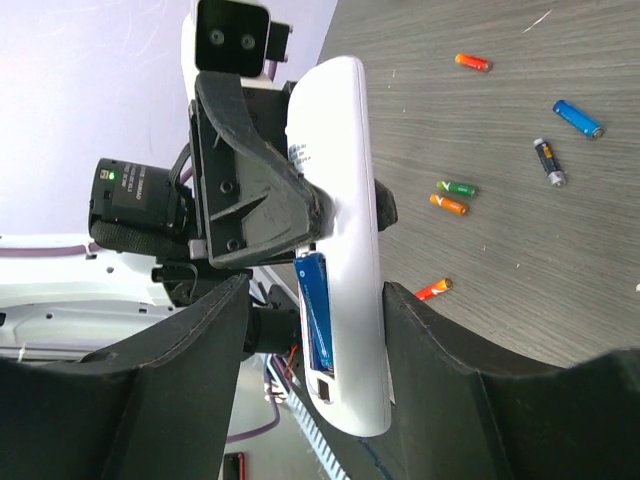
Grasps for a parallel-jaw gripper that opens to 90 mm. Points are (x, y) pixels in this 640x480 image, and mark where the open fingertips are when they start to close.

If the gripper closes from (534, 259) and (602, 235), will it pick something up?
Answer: No

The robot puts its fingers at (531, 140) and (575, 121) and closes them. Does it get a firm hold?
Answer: No

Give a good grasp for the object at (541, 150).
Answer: [[532, 174], [572, 151]]

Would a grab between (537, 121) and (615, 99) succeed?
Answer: Yes

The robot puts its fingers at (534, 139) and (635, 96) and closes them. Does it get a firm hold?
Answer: No

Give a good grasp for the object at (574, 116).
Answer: [[560, 138], [598, 101]]

